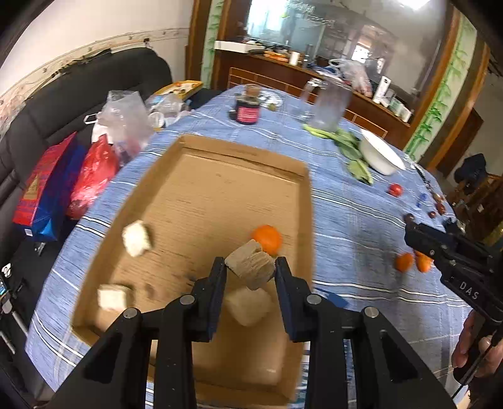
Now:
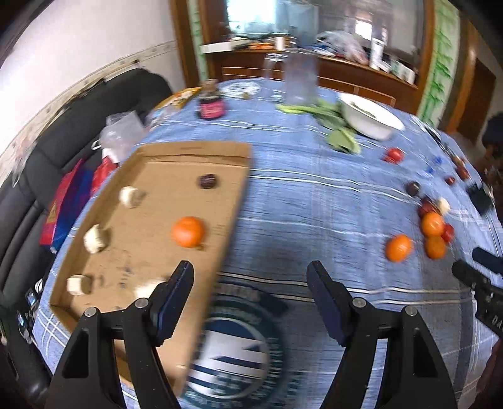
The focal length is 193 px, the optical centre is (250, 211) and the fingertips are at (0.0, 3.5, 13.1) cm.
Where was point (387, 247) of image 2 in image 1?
[397, 261]
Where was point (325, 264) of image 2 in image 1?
[364, 271]
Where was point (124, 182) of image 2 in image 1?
[164, 172]
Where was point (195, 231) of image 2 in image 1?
[275, 240]
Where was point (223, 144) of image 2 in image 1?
[280, 157]
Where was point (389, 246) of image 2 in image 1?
[398, 260]
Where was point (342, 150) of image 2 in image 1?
[362, 180]
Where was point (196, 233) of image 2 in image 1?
[276, 242]
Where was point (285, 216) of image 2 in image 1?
[332, 232]
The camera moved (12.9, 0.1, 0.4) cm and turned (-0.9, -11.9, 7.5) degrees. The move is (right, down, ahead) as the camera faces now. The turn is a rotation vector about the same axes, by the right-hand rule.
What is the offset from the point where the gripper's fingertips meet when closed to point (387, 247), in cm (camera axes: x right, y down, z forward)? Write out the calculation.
Same point in image 1: (397, 261)
Lens distortion: too large to triangulate
Depth by eye ≈ 17.9 cm
Right of the camera ≈ 15.8 cm
Down from the camera ≈ 4.2 cm
From the fingertips = (right, down, depth) - fingertips = (15.8, 4.2, 17.9) - (0.0, 3.5, 13.1) = (15.8, 0.7, 4.8) cm
Would the fingertips close on that exact spot? no
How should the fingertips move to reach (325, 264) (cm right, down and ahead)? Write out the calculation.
Same point in image 1: (364, 271)
Lens distortion: too large to triangulate
Depth by eye ≈ 18.3 cm
Right of the camera ≈ 7.7 cm
Down from the camera ≈ 5.4 cm
From the fingertips = (right, down, depth) - fingertips = (7.7, 5.4, 18.3) - (0.0, 3.5, 13.1) = (7.7, 1.9, 5.2) cm
Would the fingertips close on that exact spot? no
